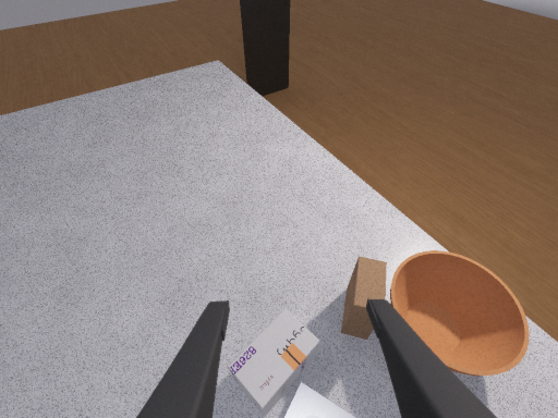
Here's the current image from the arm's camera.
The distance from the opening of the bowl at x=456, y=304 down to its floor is 7 centimeters.
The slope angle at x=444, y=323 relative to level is 0 deg.
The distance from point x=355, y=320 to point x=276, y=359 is 10 centimeters.
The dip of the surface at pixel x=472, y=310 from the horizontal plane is 57 deg.
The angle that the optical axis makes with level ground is 49 deg.
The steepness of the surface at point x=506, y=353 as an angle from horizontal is 71 deg.
